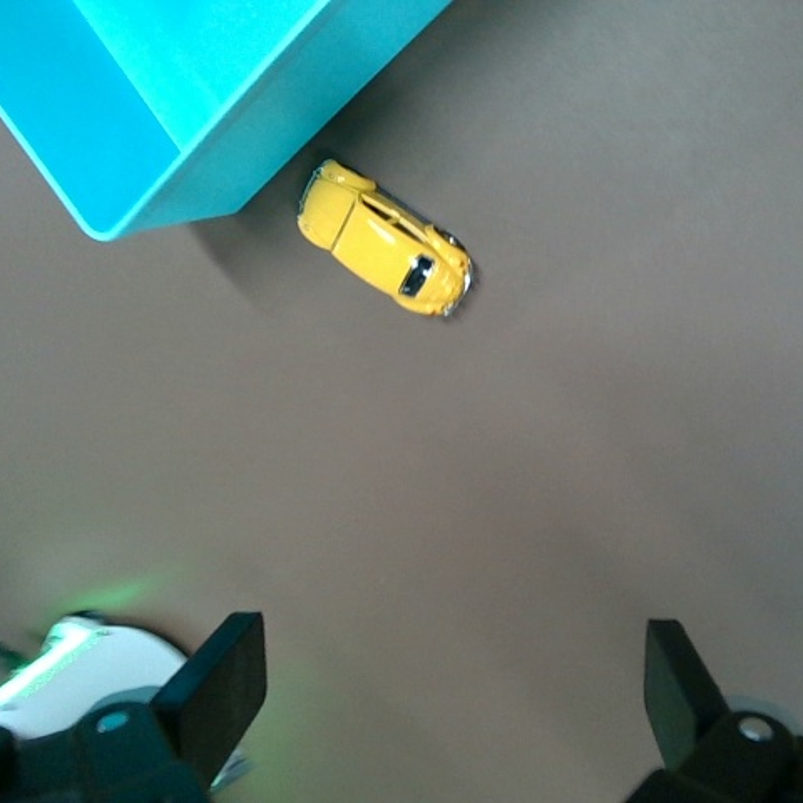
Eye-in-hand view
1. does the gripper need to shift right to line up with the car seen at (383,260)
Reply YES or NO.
NO.
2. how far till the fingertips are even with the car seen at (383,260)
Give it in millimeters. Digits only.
200
